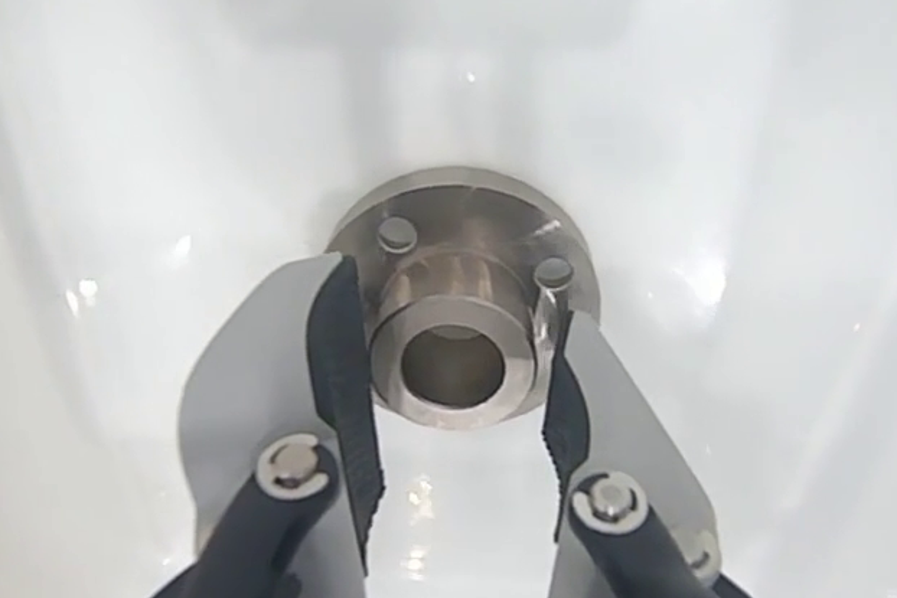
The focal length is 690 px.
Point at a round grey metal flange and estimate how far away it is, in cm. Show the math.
Location: (472, 267)
Edges: (432, 168), (512, 415)
Size in the image = sqrt((512 - 432)**2 + (415 - 168)**2) = 260 px
Actual size ~ 4.8 cm
Distance = focal length * actual size / size in the image = 690 * 4.8 / 260 = 12.7 cm
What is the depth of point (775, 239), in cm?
13.2
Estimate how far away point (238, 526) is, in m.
0.08
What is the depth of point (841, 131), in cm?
12.0
